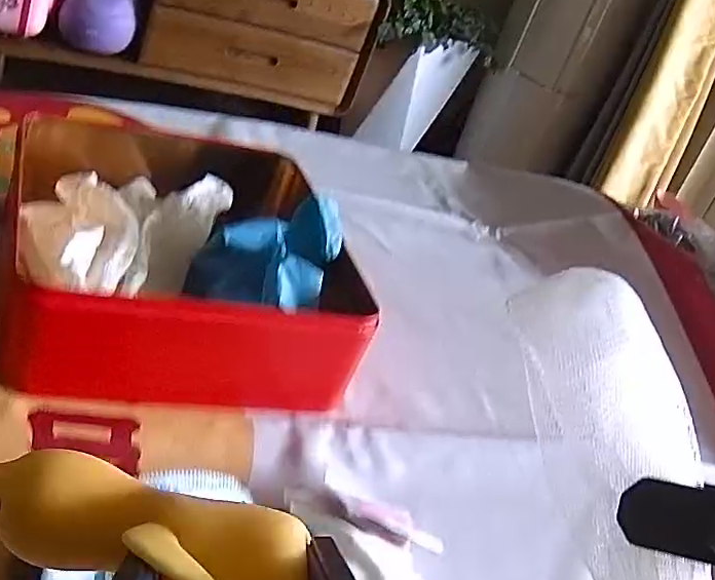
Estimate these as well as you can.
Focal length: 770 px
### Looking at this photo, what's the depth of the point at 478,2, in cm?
About 192.8 centimetres.

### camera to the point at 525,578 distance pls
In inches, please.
Maybe 14.0 inches.

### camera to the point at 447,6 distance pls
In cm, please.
Roughly 175.4 centimetres.

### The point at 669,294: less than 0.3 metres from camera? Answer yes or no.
no

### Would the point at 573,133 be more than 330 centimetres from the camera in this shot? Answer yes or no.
no

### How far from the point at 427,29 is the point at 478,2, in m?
Just about 0.272 metres.

